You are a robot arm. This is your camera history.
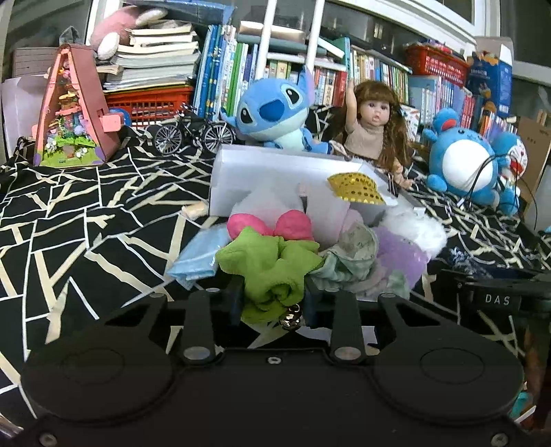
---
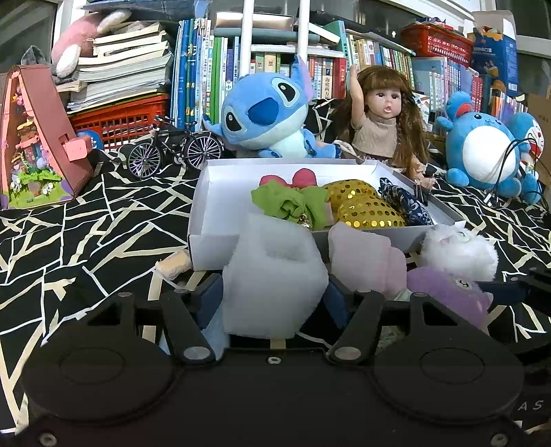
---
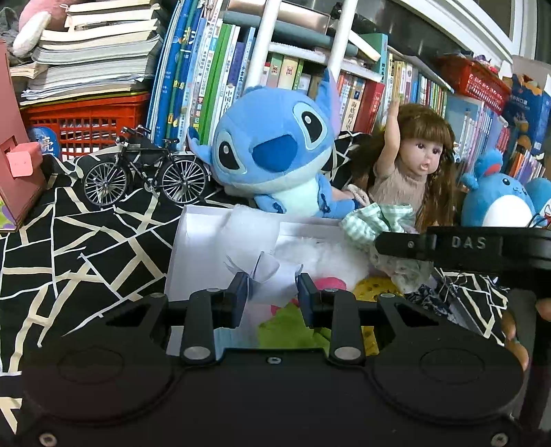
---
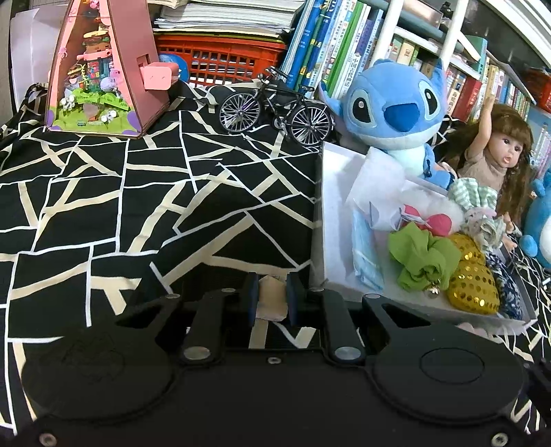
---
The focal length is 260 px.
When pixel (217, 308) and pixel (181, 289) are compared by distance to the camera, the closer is pixel (217, 308).
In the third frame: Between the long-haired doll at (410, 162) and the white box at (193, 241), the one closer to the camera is the white box.
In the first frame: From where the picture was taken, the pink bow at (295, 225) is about 174 millimeters away.
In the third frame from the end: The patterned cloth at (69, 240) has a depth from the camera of 223 millimeters.
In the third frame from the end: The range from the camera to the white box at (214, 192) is 349 millimeters.
